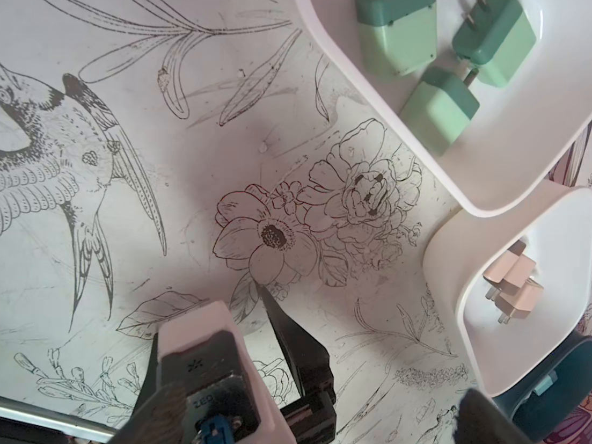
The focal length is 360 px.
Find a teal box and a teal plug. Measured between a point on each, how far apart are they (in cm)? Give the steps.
Teal box: at (441, 107), depth ≈ 24.4 cm
Teal plug: at (495, 37), depth ≈ 23.8 cm
Gap across the image ≈ 5.3 cm
Depth gap = 24.4 − 23.8 = 0.6 cm
Total distance = √(gap across the image² + depth gap²) = √(5.3² + 0.6²) = 5.3 cm
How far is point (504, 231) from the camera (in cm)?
29.1
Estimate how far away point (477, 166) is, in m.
0.289
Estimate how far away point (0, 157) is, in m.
0.173
